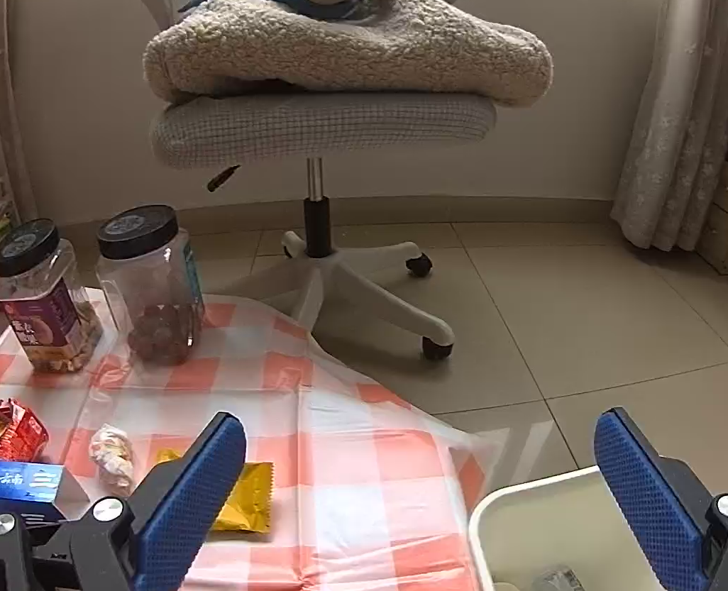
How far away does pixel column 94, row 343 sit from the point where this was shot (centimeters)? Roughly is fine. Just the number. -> 49
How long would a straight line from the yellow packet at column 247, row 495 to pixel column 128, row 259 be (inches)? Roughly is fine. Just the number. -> 10
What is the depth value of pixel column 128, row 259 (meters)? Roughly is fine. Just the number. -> 0.40
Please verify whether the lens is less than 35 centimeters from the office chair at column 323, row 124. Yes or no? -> no
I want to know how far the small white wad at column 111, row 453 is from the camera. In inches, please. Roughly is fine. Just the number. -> 13
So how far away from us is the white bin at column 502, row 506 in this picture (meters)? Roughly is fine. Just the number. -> 0.33
